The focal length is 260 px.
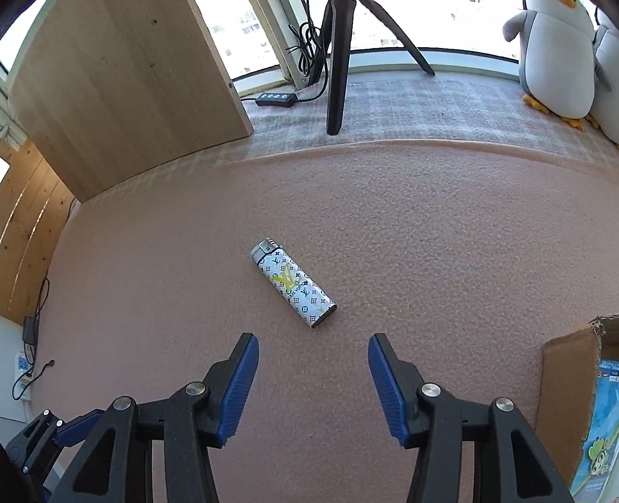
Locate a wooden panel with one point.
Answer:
(134,81)

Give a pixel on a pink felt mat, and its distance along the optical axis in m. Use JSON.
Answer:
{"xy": [395, 216], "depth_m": 0.194}

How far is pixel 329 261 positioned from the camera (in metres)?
0.193

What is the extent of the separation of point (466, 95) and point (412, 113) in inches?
3.70

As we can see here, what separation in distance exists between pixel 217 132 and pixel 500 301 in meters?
0.357

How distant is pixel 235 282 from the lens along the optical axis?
21.0cm

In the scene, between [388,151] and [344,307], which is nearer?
[344,307]

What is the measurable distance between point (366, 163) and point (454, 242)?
107mm

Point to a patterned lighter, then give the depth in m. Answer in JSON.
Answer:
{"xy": [293, 288], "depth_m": 0.180}

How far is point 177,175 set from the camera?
0.325 meters

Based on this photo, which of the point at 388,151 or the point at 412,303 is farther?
the point at 388,151

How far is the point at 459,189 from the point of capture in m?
0.187

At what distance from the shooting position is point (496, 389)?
4.59 inches

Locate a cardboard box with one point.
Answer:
(572, 359)

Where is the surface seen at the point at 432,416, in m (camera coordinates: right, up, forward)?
(0.037, -0.048, 0.059)

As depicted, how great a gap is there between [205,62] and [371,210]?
0.826ft

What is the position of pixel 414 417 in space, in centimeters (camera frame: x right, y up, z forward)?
(3.2, -5.0, 6.2)

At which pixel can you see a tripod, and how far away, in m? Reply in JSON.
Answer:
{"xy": [338, 64], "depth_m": 0.212}

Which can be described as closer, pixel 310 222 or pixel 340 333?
pixel 340 333

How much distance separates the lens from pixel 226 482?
13.4 centimetres

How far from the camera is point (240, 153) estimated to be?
29.5 centimetres

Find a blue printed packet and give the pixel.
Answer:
(606, 426)

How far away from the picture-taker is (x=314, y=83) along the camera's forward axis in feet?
1.044
